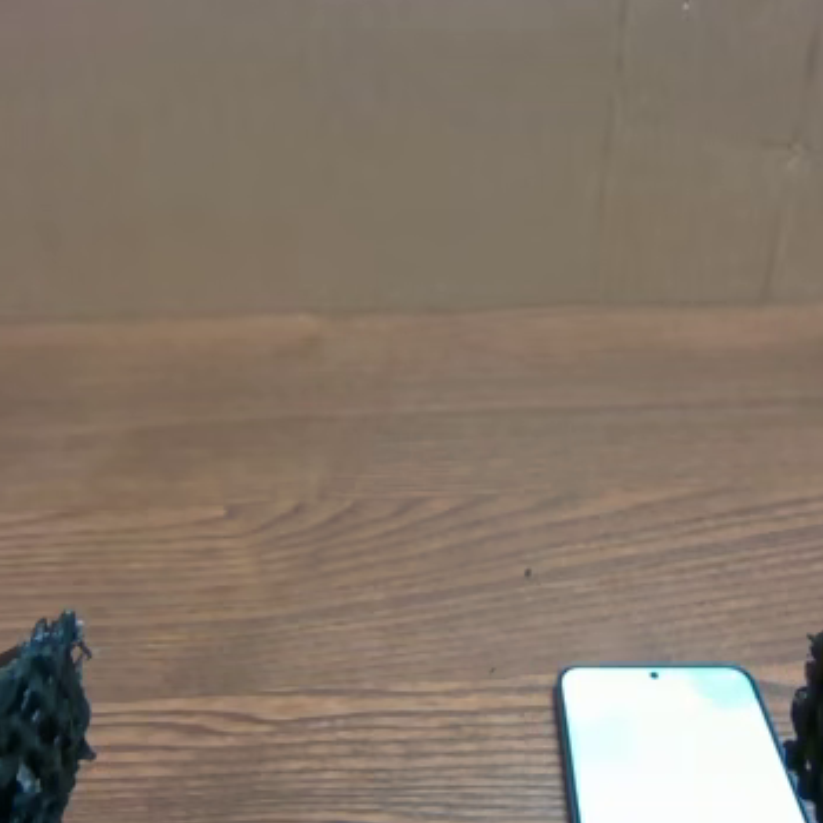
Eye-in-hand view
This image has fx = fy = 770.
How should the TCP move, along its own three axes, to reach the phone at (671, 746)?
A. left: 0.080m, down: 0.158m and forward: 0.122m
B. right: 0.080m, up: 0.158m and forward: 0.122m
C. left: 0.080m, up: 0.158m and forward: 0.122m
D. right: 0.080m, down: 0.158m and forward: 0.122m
D. right: 0.080m, down: 0.158m and forward: 0.122m
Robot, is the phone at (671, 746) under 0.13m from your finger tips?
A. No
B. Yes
A. No
